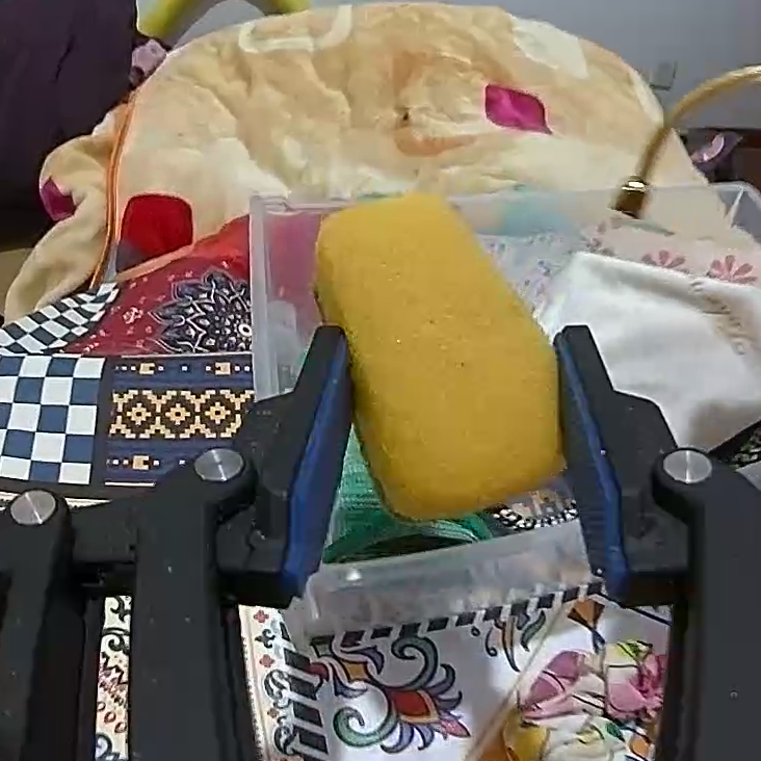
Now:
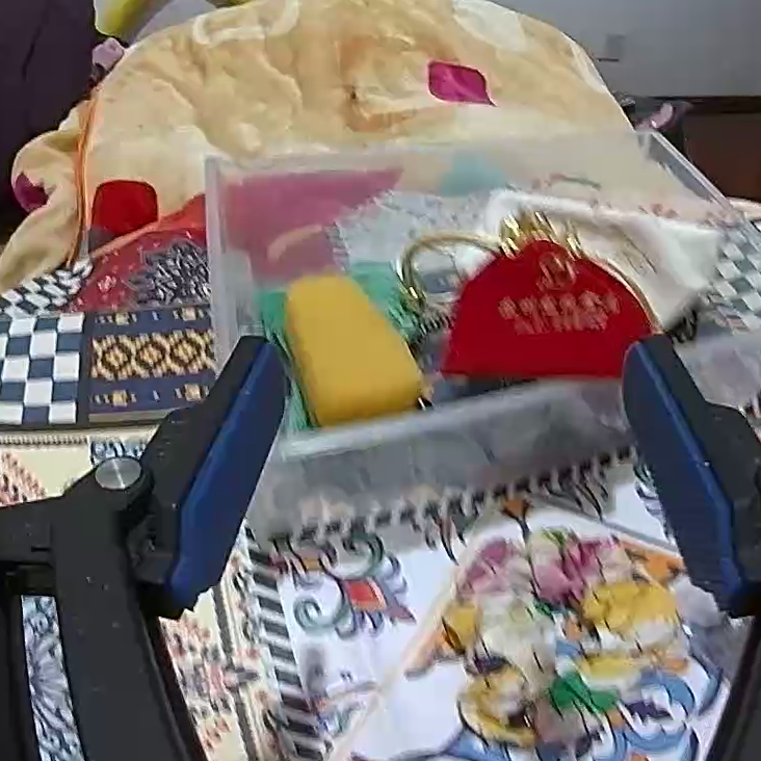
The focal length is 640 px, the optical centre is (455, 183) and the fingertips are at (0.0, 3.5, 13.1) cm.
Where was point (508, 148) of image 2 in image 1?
[571, 186]
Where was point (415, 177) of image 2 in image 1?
[474, 215]
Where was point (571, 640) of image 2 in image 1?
[640, 759]
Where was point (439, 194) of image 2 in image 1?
[499, 235]
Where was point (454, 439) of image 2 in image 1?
[521, 532]
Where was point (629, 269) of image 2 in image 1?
[725, 346]
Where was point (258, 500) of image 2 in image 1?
[303, 594]
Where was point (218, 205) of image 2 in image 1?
[262, 244]
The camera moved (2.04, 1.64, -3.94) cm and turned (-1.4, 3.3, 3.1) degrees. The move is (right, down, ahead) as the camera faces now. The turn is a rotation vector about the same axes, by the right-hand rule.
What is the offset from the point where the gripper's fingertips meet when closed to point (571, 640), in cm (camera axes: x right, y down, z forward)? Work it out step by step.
In image 1: (640, 759)
Lens distortion: too large to triangulate
Depth ≈ 18.4 cm
Right of the camera ≈ 4.1 cm
Down from the camera ≈ 16.4 cm
Offset = (right, down, depth) - fingertips = (4.1, 16.4, 18.4) - (0.0, 3.5, 13.1) = (4.1, 12.9, 5.3) cm
If I closed now, would that point be between the fingertips? no
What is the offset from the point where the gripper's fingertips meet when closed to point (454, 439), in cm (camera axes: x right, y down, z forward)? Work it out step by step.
In image 1: (521, 532)
Lens distortion: too large to triangulate
Depth ≈ 20.3 cm
Right of the camera ≈ 0.0 cm
Down from the camera ≈ 8.6 cm
Offset = (right, down, depth) - fingertips = (0.0, 8.6, 20.3) - (0.0, 3.5, 13.1) = (0.0, 5.1, 7.2) cm
If I closed now, would that point be between the fingertips? no
